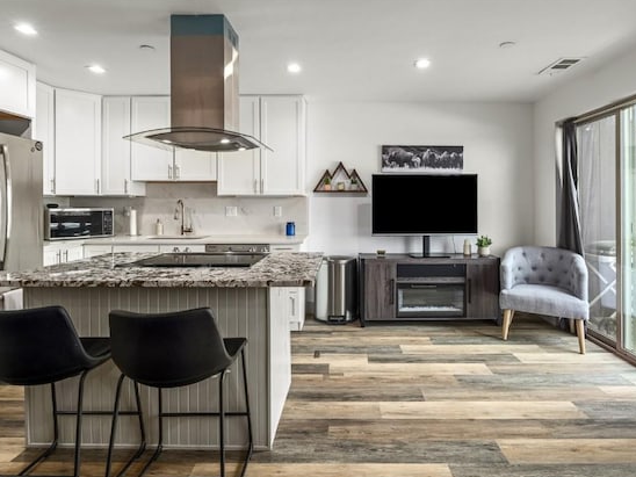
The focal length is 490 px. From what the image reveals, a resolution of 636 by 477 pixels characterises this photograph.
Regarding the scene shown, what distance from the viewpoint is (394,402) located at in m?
3.09

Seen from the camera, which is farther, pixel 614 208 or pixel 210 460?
pixel 614 208

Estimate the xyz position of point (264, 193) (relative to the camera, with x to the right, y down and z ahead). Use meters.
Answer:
(-0.56, -0.47, 5.10)

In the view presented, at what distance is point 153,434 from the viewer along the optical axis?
248 cm

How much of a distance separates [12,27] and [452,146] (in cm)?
413

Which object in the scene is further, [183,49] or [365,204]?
[365,204]

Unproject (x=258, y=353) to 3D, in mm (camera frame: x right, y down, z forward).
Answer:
(-297, 571, 2447)

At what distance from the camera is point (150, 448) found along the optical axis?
2460 millimetres

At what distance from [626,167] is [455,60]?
162cm

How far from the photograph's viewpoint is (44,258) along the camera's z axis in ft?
13.9

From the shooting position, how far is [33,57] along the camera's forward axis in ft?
12.6

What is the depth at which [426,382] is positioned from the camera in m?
3.43

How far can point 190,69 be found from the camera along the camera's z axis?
2966 millimetres

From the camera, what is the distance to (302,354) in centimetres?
407

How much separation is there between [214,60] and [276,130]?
2088 mm

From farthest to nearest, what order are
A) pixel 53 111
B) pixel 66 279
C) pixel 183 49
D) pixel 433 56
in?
pixel 53 111 → pixel 433 56 → pixel 183 49 → pixel 66 279

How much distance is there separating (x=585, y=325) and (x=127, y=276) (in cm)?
422

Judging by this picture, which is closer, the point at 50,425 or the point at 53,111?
the point at 50,425

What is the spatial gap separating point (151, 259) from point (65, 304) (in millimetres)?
580

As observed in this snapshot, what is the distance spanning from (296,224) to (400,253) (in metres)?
1.20

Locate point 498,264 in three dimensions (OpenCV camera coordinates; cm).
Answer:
(182, 26, 500)

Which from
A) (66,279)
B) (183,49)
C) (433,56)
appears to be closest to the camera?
(66,279)

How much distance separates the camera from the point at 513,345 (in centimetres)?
435
